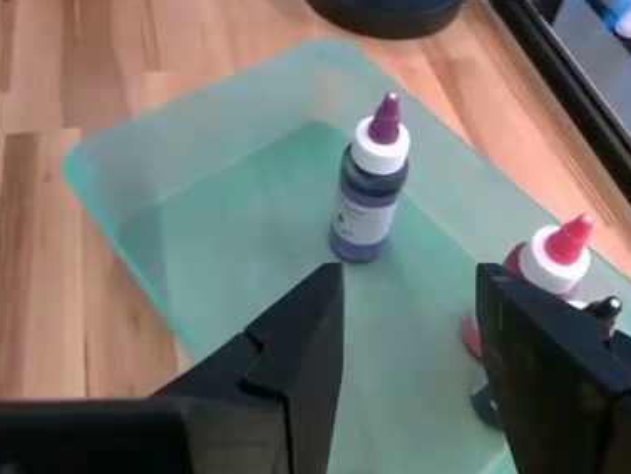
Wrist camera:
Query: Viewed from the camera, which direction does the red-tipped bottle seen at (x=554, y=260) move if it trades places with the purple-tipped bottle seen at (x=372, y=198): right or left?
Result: left
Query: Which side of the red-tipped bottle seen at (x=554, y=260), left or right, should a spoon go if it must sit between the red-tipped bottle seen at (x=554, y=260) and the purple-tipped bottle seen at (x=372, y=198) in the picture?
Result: left
